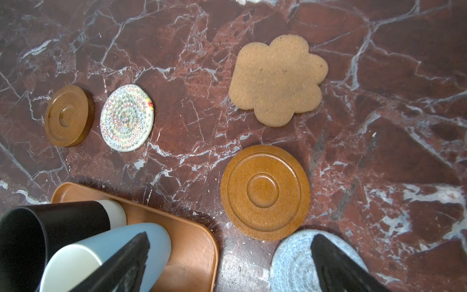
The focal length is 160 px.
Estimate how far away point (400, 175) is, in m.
0.182
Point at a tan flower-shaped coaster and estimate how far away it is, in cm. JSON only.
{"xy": [278, 76], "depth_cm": 22.1}
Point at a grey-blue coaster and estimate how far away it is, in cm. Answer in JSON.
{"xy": [294, 276], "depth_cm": 19.3}
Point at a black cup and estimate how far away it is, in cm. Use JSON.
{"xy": [62, 225], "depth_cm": 17.5}
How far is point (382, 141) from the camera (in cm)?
18.9
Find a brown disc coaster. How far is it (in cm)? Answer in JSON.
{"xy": [265, 185], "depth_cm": 20.9}
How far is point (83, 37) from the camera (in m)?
0.331
